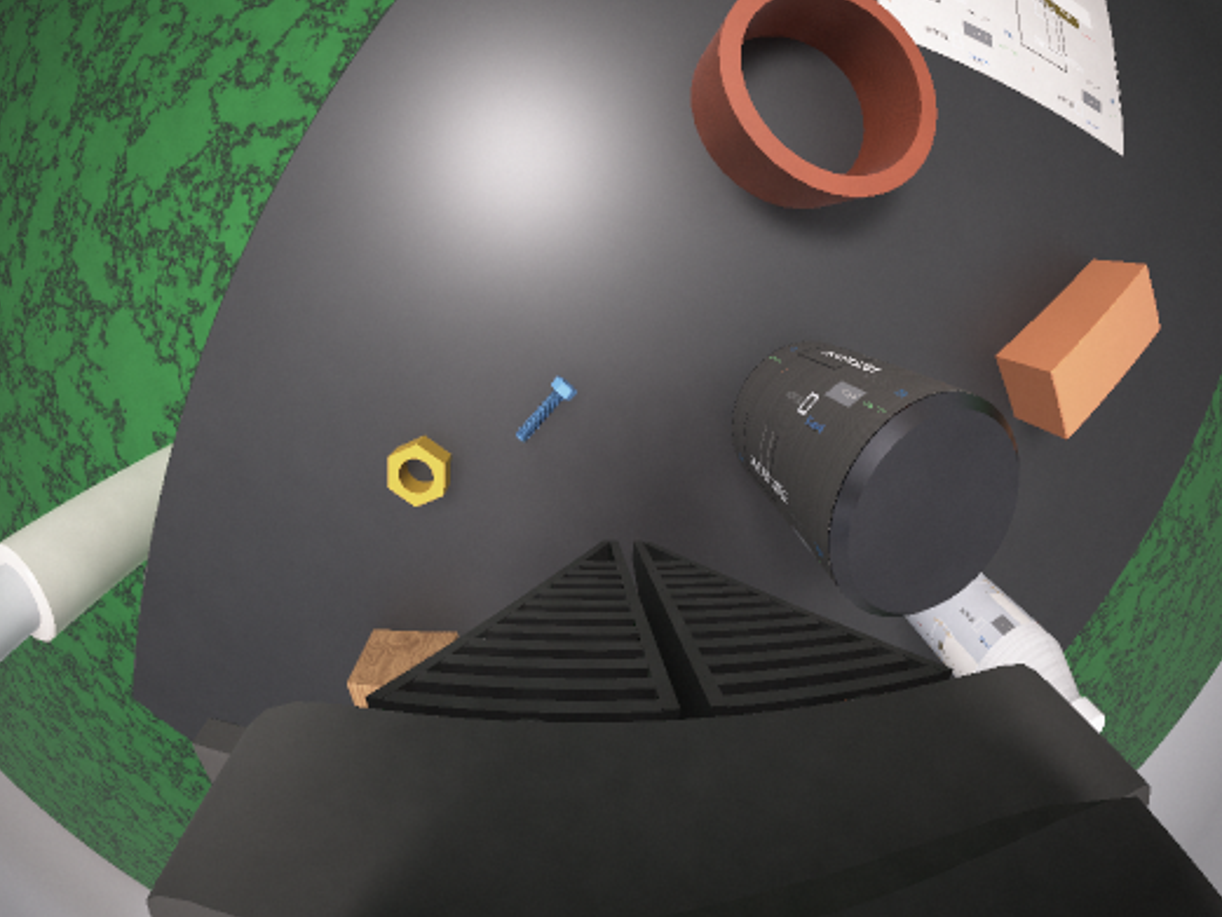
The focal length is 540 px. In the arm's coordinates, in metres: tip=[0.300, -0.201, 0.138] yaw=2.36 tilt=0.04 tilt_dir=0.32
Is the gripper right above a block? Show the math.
Block: pixel (1080, 345)
Spot straight below the gripper: (598, 408)
Gap right in the picture ≈ 0.234 m
Gap up in the picture ≈ 0.053 m
Picture right, in the arm's axes = (cos(yaw), sin(yaw)) = (cos(2.36), sin(2.36)) = (-0.710, 0.704)
Picture up, in the arm's axes = (-sin(yaw), cos(yaw)) = (-0.704, -0.710)
Move = gap right · picture right + gap up · picture up = 0.234 · (-0.710, 0.704) + 0.053 · (-0.704, -0.710) = (-0.203, 0.127) m
Target = tip + move = (0.300, -0.201) + (-0.203, 0.127) = (0.097, -0.074) m
Distance to move = √((-0.203)² + 0.127²) = 0.239 m
Lined up (within 0.02 m)? 0.239 ≥ 0.02, so no
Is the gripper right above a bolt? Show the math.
Bolt: pixel (547, 406)
Spot straight below the gripper: (598, 408)
Gap right in the picture ≈ -0.022 m
Gap up in the picture ≈ 0.001 m
Picture right, in the arm's axes = (cos(yaw), sin(yaw)) = (cos(2.36), sin(2.36)) = (-0.710, 0.704)
Picture up, in the arm's axes = (-sin(yaw), cos(yaw)) = (-0.704, -0.710)
Move = gap right · picture right + gap up · picture up = -0.022 · (-0.710, 0.704) + 0.001 · (-0.704, -0.710) = (0.015, -0.016) m
Target = tip + move = (0.300, -0.201) + (0.015, -0.016) = (0.315, -0.217) m
Distance to move = √(0.015² + (-0.016)²) = 0.022 m
Lined up (within 0.02 m)? 0.022 ≥ 0.02, so no
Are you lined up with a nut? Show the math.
Nut: pixel (411, 484)
Spot straight below the gripper: (598, 408)
Gap right in the picture ≈ -0.084 m
Gap up in the picture ≈ -0.036 m
Picture right, in the arm's axes = (cos(yaw), sin(yaw)) = (cos(2.36), sin(2.36)) = (-0.710, 0.704)
Picture up, in the arm's axes = (-sin(yaw), cos(yaw)) = (-0.704, -0.710)
Move = gap right · picture right + gap up · picture up = -0.084 · (-0.710, 0.704) + (-0.036) · (-0.704, -0.710) = (0.085, -0.034) m
Target = tip + move = (0.300, -0.201) + (0.085, -0.034) = (0.385, -0.235) m
Distance to move = √(0.085² + (-0.034)²) = 0.092 m
Lined up (within 0.02 m)? 0.092 ≥ 0.02, so no
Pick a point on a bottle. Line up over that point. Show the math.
Bottle: pixel (998, 639)
Spot straight below the gripper: (598, 408)
Gap right in the picture ≈ 0.178 m
Gap up in the picture ≈ -0.076 m
Picture right, in the arm's axes = (cos(yaw), sin(yaw)) = (cos(2.36), sin(2.36)) = (-0.710, 0.704)
Picture up, in the arm's axes = (-sin(yaw), cos(yaw)) = (-0.704, -0.710)
Move = gap right · picture right + gap up · picture up = 0.178 · (-0.710, 0.704) + (-0.076) · (-0.704, -0.710) = (-0.073, 0.179) m
Target = tip + move = (0.300, -0.201) + (-0.073, 0.179) = (0.227, -0.022) m
Distance to move = √((-0.073)² + 0.179²) = 0.193 m
Lined up before the move (within 0.02 m)? 0.193 ≥ 0.02, so no
